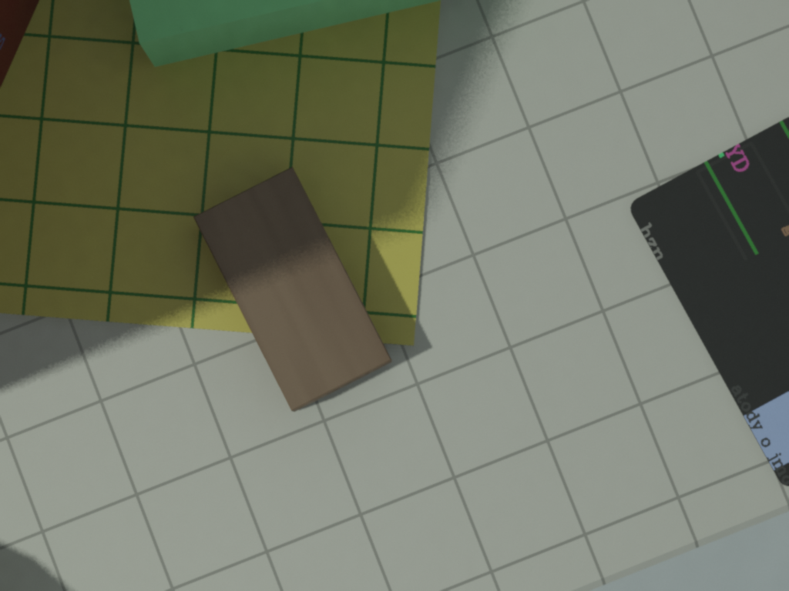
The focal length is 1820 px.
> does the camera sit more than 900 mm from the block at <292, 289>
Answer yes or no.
No
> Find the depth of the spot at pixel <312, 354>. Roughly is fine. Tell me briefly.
465 mm.
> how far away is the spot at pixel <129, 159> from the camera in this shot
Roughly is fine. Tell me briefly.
That's 484 mm.
